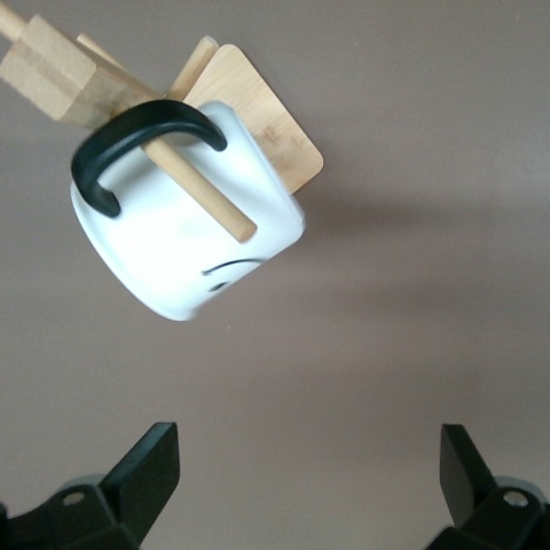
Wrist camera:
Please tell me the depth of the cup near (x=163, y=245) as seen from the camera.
20.5 cm.
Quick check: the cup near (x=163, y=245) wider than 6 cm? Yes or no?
yes
